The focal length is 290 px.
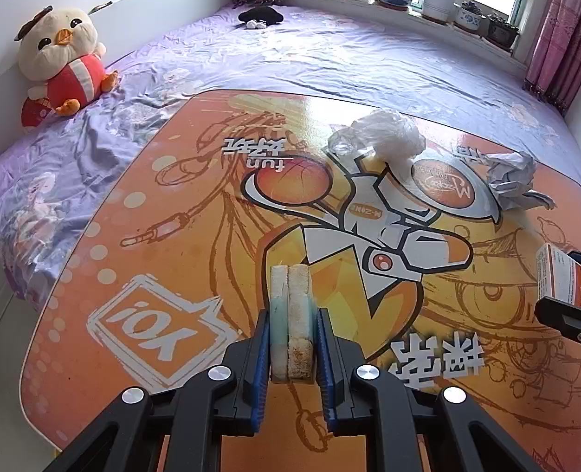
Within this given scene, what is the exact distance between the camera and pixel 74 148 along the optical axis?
62.7cm

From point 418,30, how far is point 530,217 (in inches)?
62.35

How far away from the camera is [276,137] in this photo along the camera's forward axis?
0.250m

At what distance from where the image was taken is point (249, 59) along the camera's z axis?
3.056 ft

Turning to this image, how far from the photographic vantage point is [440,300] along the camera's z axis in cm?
15.9

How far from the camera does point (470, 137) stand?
27.3 centimetres

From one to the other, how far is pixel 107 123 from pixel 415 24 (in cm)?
157.9

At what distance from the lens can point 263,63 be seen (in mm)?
910

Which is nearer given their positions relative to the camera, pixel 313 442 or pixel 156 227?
pixel 313 442

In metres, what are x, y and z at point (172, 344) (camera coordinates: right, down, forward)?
(-0.067, 0.060, 0.143)

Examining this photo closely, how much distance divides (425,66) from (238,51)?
80.0cm

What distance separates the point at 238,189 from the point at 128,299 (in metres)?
0.112

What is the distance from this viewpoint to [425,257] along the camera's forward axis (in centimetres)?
17.7

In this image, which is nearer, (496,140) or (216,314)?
(216,314)

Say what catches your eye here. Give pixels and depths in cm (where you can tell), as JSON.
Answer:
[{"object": "crumpled clear plastic bag", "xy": [377, 133]}, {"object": "plush chick", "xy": [59, 68]}, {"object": "orange printed mat", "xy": [184, 203], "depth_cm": 20.3}, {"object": "purple bed sheet", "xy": [342, 63], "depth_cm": 92.9}, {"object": "dirty sponge", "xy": [291, 314], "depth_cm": 10.5}, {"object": "crumpled grey paper", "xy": [512, 177], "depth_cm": 18.8}]

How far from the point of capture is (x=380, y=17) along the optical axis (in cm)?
122.6

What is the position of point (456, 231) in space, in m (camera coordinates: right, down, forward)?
(0.126, -0.004, 0.191)

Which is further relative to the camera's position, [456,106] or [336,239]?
[456,106]
